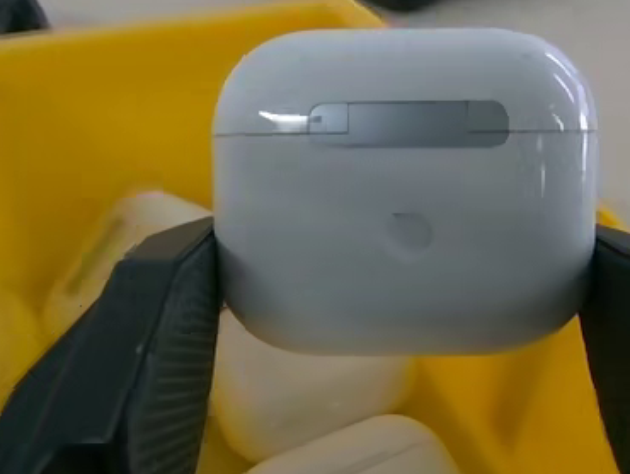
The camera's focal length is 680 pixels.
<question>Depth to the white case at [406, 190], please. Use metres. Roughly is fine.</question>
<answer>About 0.09 metres</answer>
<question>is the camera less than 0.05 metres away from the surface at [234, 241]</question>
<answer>No</answer>
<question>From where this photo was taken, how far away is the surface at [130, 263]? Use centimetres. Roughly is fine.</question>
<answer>About 8 centimetres</answer>
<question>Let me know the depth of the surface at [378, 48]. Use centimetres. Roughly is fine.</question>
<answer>About 9 centimetres</answer>
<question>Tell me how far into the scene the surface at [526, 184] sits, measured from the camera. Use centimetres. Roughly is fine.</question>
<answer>About 9 centimetres</answer>
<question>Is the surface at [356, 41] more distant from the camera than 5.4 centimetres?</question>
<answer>Yes</answer>
